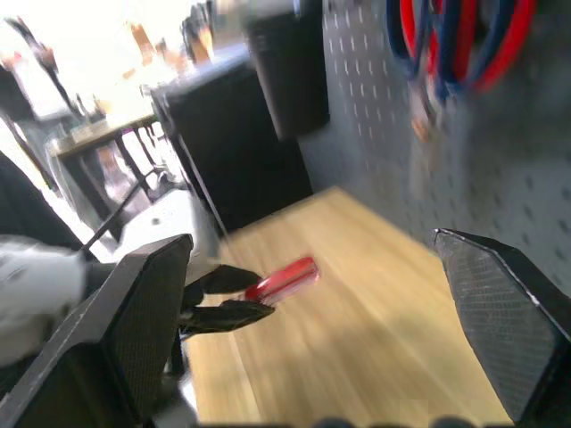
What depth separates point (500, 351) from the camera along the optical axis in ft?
0.245

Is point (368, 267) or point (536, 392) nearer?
point (536, 392)

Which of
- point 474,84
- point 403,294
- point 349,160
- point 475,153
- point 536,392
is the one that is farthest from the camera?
point 349,160

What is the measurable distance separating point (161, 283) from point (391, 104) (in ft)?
1.017

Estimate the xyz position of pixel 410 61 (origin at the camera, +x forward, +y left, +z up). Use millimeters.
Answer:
(225, -83, 99)

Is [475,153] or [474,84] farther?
[475,153]

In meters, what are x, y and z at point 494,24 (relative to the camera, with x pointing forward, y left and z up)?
(0.166, -0.101, 0.091)

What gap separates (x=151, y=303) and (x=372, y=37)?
1.036 ft

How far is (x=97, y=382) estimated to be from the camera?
0.202 feet

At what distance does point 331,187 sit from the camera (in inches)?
24.37

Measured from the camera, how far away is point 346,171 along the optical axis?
1.730 ft

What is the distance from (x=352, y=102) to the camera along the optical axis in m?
0.406

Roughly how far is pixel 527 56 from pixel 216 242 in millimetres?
202

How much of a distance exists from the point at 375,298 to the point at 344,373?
88mm

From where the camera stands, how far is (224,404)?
1.040ft

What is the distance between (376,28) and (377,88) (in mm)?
58

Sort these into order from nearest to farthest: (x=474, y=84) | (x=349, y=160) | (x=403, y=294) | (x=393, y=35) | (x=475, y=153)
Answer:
(x=474, y=84), (x=393, y=35), (x=475, y=153), (x=403, y=294), (x=349, y=160)

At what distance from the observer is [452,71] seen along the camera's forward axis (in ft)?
0.656

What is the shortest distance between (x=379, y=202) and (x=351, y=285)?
0.131m

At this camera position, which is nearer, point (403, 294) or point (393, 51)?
point (393, 51)

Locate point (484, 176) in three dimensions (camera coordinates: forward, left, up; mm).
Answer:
(263, -152, 28)

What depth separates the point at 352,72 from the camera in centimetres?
37.5

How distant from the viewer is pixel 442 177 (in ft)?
1.023
